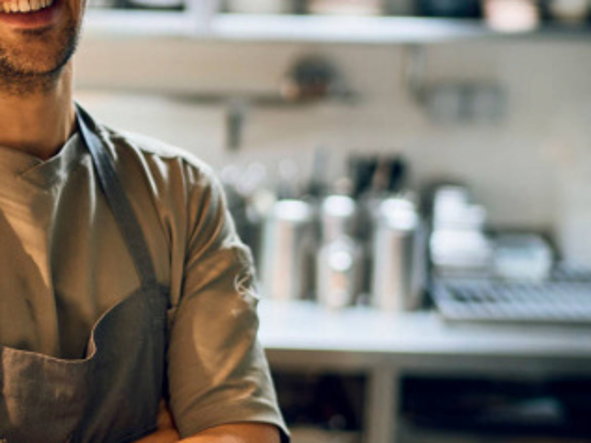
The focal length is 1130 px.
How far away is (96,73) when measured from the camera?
3199 mm

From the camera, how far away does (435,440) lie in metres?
3.36

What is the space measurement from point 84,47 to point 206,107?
1.28 feet

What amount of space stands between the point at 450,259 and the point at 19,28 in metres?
1.96

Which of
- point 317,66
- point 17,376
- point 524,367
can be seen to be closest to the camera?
point 17,376

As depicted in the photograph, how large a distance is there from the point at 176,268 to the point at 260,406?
8.3 inches

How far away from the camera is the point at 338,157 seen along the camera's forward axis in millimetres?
3364

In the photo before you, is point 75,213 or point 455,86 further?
point 455,86

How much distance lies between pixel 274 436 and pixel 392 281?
148 centimetres

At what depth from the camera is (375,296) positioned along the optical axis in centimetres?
295

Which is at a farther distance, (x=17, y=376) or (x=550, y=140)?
(x=550, y=140)

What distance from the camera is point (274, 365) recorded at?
264 centimetres

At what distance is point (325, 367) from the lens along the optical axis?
8.63 ft

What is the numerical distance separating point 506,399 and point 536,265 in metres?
0.49

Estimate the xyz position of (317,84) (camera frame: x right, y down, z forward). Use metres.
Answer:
(0.06, -0.38, 3.19)

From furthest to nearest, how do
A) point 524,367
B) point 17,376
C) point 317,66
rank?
point 317,66, point 524,367, point 17,376

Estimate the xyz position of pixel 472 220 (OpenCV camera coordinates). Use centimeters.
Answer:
(48, 0, 320)

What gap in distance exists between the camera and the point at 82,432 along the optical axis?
1384mm

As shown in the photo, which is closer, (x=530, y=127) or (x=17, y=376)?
(x=17, y=376)

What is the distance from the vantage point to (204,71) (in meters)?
3.26

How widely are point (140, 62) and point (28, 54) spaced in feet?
6.17

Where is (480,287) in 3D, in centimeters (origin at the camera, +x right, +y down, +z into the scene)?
(49, 18, 309)

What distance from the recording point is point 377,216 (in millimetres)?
2997
